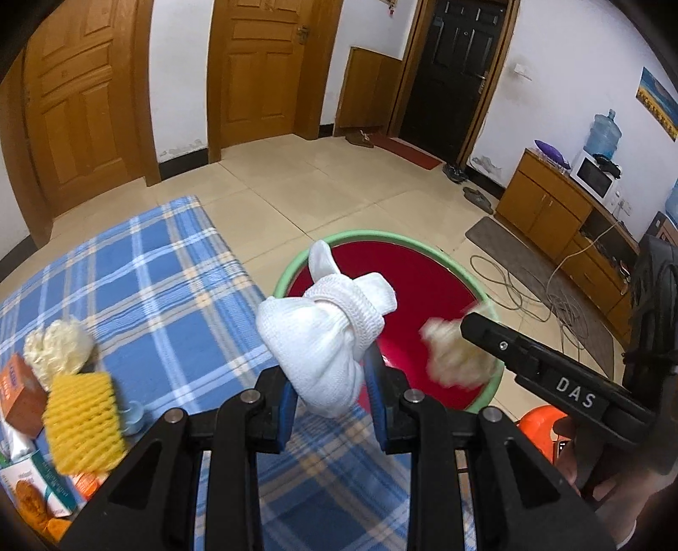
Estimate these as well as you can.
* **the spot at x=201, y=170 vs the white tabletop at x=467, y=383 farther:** no white tabletop in this image
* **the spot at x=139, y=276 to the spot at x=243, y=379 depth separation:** 0.037 m
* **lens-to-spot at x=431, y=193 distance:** 1.634 m
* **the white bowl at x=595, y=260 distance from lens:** white bowl not visible
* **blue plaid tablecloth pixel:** x=140, y=280
